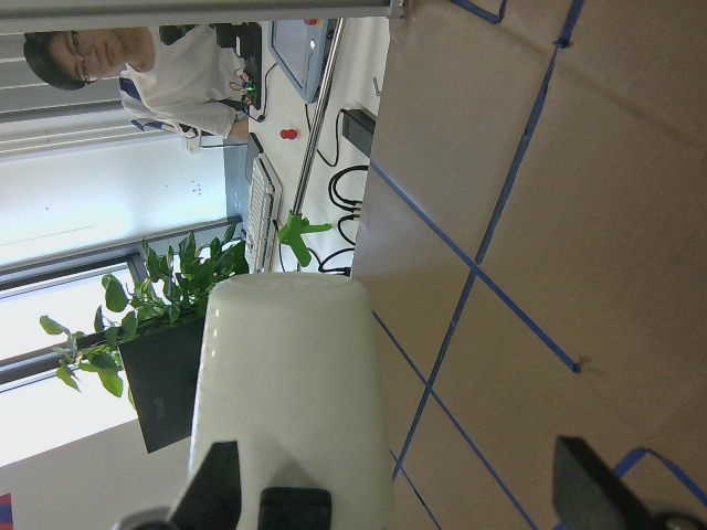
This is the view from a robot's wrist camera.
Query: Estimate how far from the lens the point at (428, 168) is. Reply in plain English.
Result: The z-distance from the camera to the point at (428, 168) is 62.1 cm.
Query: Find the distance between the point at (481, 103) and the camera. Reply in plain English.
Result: The point at (481, 103) is at a depth of 51.7 cm.
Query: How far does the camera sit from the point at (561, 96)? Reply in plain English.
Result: The camera depth at the point at (561, 96) is 43.5 cm.
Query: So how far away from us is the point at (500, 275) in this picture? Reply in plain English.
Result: The image puts the point at (500, 275) at a depth of 55.7 cm.
